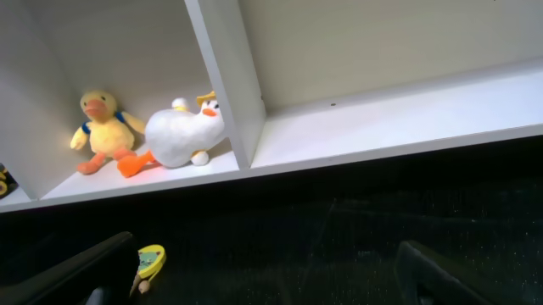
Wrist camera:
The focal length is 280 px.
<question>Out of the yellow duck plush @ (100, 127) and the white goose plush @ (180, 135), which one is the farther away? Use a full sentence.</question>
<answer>Depth comparison of the yellow duck plush @ (100, 127) and the white goose plush @ (180, 135): the farther is the yellow duck plush.</answer>
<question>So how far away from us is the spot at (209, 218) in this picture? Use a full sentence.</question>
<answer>The distance from the camera to the spot at (209, 218) is 40.3 cm.</answer>
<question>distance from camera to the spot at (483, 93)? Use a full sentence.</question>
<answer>The camera depth at the spot at (483, 93) is 35.5 cm.</answer>
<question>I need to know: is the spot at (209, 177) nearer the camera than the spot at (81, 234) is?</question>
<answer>yes</answer>
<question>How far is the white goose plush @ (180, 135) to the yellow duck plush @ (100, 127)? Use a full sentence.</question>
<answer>The actual distance between the white goose plush @ (180, 135) and the yellow duck plush @ (100, 127) is close to 18.5 cm.</answer>
